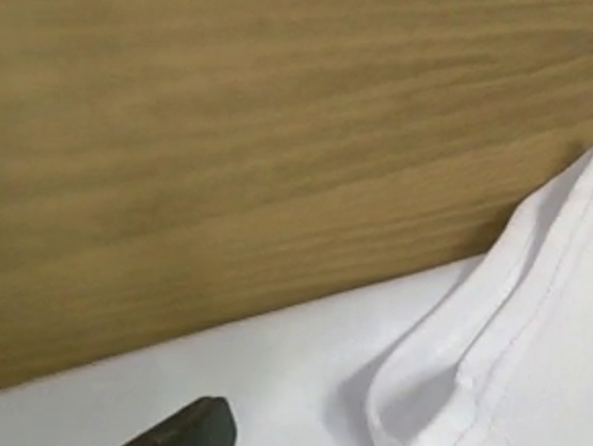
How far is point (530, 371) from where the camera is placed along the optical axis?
0.816ft

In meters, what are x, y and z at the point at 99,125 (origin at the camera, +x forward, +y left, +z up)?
(0.208, 0.047, 0.023)

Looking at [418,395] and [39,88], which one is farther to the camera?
[418,395]

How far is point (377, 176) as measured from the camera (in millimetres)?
246

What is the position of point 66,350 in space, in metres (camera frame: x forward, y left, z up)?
(0.191, 0.052, -0.029)

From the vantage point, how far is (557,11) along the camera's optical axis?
12.06 inches

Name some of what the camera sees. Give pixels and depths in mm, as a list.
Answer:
- white t-shirt (481, 367): 240 mm

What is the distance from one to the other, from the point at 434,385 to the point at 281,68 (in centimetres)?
10.1

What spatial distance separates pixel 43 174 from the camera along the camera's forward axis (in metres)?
0.198

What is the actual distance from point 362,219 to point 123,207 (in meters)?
0.070

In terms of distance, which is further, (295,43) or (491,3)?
(491,3)

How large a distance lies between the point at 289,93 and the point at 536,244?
94mm

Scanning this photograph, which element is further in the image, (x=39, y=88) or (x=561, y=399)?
(x=561, y=399)

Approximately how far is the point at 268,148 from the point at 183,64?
3.1 centimetres

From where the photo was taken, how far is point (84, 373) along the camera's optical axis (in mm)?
189

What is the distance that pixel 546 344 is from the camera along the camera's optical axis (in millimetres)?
253

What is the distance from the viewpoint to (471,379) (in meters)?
0.237

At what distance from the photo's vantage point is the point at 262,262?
221 mm
